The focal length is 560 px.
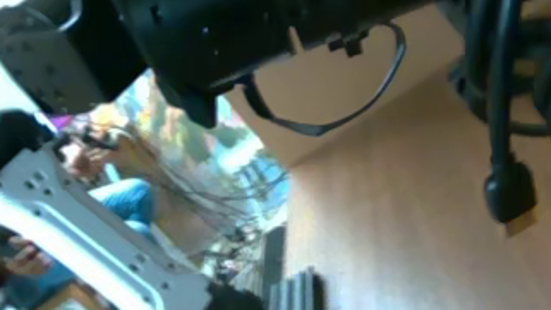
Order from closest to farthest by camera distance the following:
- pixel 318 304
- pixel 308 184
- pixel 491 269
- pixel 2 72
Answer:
pixel 2 72 < pixel 491 269 < pixel 318 304 < pixel 308 184

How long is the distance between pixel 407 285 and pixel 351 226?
165mm

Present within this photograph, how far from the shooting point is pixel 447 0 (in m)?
0.196

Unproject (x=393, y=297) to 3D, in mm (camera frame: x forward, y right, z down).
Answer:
(593, 124, 149)

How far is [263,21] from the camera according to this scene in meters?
0.188

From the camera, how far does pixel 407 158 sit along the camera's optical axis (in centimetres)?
79.0

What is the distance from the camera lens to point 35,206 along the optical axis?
0.427m

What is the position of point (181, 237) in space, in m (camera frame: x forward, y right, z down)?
(2.540, -0.432, 0.375)

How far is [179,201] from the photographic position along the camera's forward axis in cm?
248.7

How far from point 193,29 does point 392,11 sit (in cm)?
6.8

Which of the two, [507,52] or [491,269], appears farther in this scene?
[491,269]

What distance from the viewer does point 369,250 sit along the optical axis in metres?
0.685

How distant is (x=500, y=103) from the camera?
0.575ft

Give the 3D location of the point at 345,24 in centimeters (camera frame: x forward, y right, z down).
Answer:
(19.2, 2.4, -4.5)

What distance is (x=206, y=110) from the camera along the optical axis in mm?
210

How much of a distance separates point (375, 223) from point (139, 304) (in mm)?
364

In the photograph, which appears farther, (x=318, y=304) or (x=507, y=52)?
(x=318, y=304)

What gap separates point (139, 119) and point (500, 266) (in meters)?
2.191

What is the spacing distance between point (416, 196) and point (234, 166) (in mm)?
1919

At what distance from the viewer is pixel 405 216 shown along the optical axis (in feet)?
2.264

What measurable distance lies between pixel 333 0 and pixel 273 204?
2.437 m

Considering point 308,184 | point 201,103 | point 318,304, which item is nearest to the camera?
point 201,103

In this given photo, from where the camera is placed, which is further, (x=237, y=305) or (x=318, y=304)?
(x=318, y=304)
